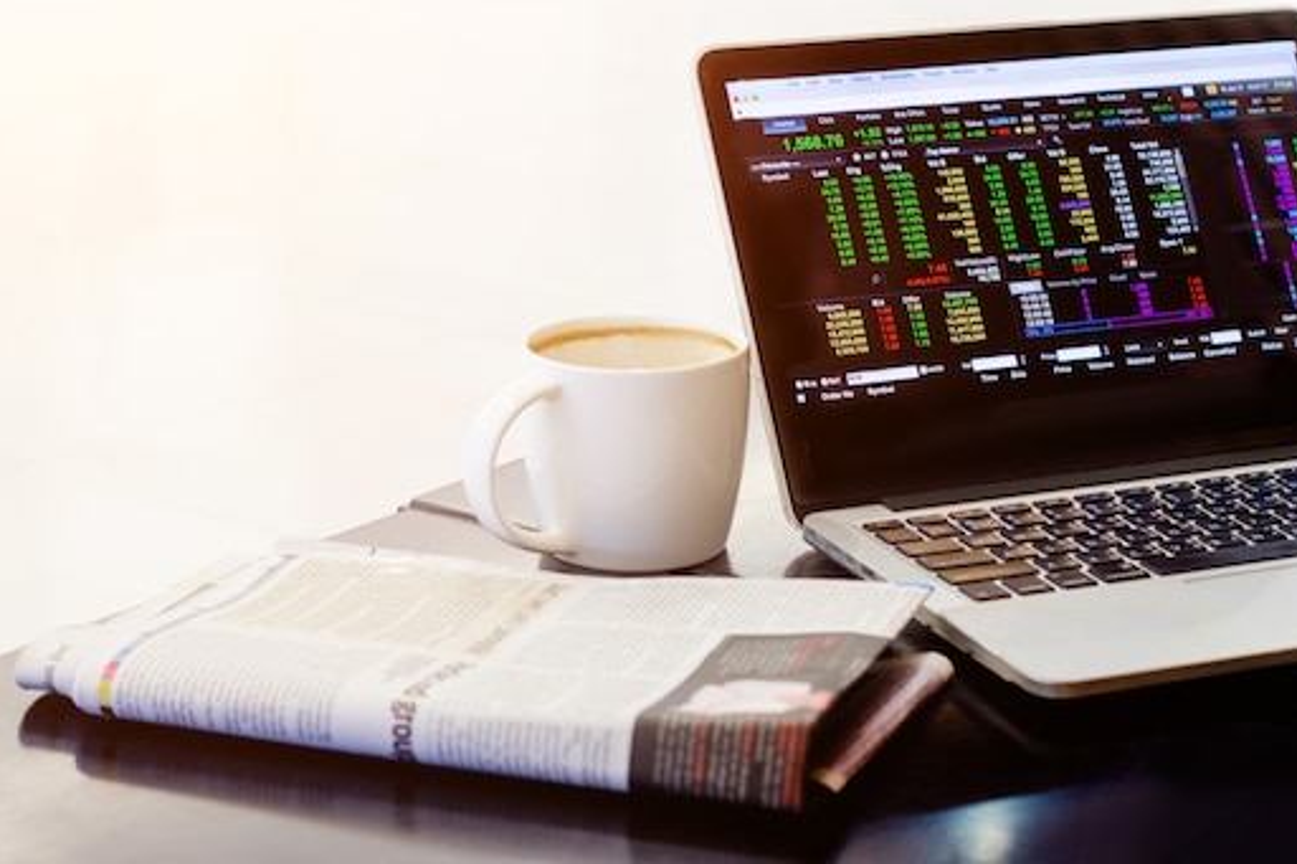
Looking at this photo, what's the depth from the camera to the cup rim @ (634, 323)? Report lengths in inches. 41.7 inches
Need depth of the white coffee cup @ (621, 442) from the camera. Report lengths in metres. 0.989 metres
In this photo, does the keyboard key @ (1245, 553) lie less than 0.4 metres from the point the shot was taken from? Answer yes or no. no
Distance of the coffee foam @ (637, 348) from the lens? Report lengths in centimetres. 105.3 centimetres
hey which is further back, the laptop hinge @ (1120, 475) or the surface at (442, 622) the laptop hinge @ (1120, 475)
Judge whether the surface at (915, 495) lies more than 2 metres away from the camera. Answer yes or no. no
